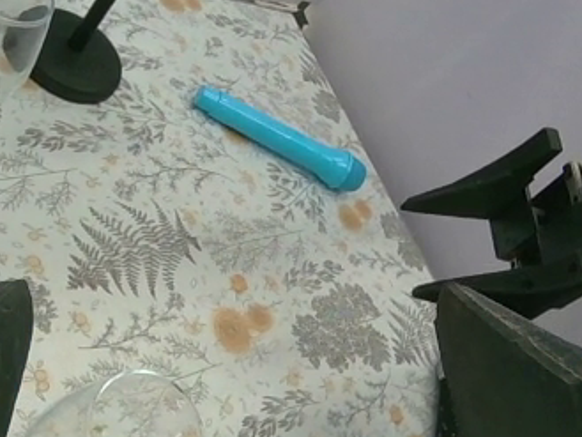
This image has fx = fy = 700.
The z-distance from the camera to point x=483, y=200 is 0.550 m.
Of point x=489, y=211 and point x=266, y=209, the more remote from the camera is point x=266, y=209.
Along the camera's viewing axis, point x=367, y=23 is 1.061 m out.
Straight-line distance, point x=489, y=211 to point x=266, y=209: 0.285 m.
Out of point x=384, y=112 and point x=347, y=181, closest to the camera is point x=347, y=181.
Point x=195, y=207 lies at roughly 0.703 m from the camera.
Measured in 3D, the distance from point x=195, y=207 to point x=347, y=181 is 0.230 m.
